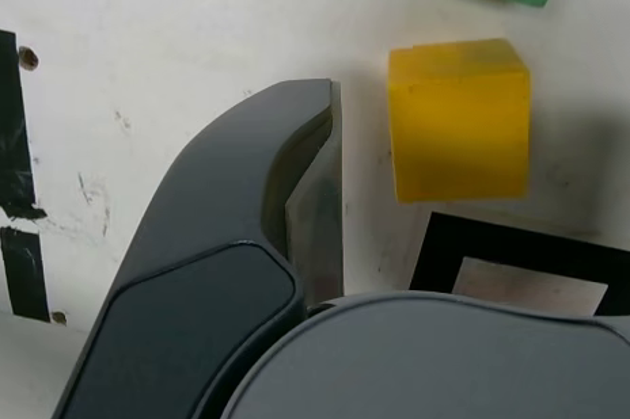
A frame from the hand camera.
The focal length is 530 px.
Q1. In terms of width, is the yellow cube near <459, 96> larger than 0.02 m?
A1. Yes.

Q2. Which way, right or left, should the yellow cube near <459, 96> be shifted to be centred horizontally in the image?
A2. Left.

